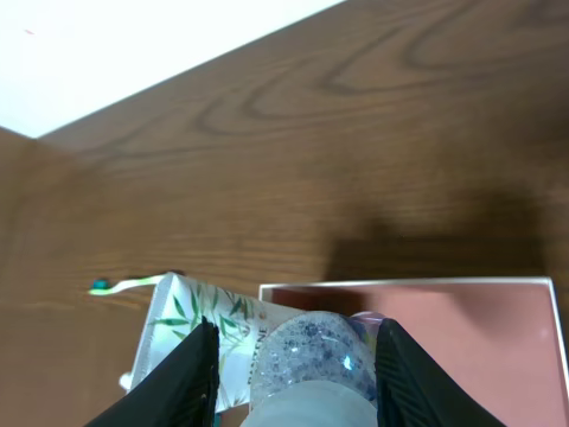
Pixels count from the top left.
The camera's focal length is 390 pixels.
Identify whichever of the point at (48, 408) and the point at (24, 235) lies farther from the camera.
The point at (24, 235) is deeper.
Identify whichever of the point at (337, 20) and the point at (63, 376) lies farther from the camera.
The point at (63, 376) is deeper.
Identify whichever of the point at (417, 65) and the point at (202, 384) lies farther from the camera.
The point at (417, 65) is deeper.
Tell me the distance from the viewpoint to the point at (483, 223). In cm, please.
I'd estimate 30.0 cm.
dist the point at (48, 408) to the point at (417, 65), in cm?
66.7 cm
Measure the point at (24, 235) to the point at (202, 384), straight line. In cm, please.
Roughly 82.5 cm in a straight line.
